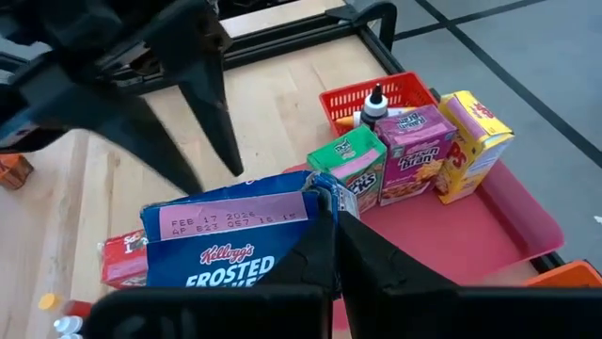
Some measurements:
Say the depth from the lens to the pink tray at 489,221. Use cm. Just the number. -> 37.3
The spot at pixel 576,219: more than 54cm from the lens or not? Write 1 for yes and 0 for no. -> 1
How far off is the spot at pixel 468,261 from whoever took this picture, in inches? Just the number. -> 13.8
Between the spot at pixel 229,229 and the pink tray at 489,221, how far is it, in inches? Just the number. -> 14.6
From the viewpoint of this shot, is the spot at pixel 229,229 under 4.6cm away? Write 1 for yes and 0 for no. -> 0
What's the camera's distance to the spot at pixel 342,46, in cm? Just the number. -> 60.1
